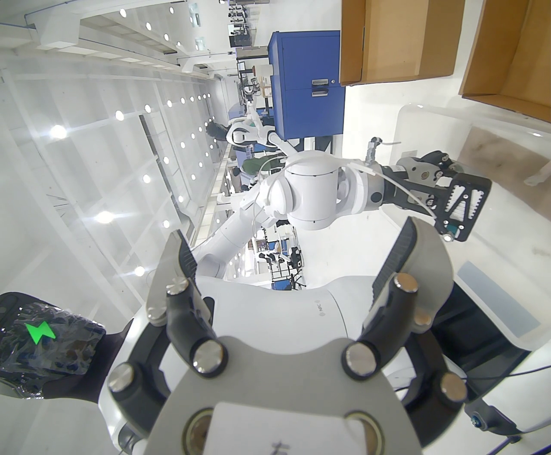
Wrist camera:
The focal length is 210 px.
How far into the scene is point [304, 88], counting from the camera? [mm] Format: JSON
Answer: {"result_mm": 1234}
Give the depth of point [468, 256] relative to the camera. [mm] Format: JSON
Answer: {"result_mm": 345}
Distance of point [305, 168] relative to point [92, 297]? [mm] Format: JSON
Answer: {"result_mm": 4423}
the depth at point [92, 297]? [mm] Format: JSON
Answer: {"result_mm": 3111}
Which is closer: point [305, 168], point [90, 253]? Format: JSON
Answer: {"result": "point [305, 168]"}
